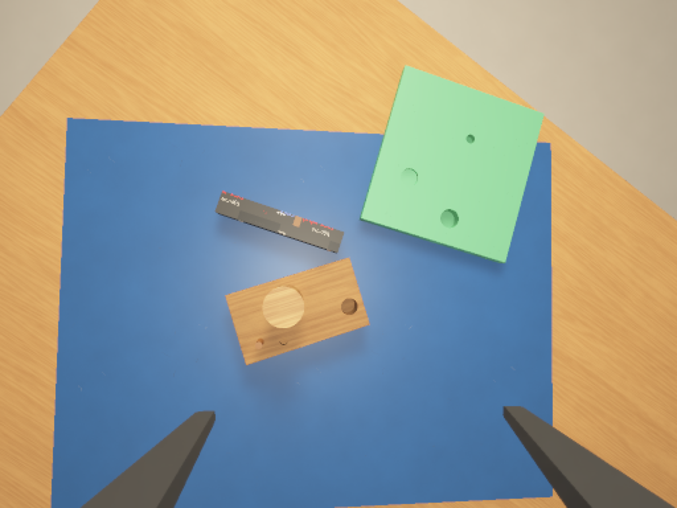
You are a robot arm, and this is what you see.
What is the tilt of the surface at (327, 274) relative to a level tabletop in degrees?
1°.
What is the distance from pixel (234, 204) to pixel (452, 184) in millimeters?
204 mm.
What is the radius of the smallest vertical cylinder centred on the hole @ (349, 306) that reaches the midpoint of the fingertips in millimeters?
29 mm.
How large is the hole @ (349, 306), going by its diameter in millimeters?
15 mm.
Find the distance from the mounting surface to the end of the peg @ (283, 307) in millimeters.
45 mm.
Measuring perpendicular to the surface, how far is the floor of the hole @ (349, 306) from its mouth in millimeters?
19 mm.
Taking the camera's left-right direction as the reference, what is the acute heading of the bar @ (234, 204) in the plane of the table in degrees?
18°.
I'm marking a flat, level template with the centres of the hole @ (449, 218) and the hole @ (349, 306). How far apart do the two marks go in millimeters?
127 mm.
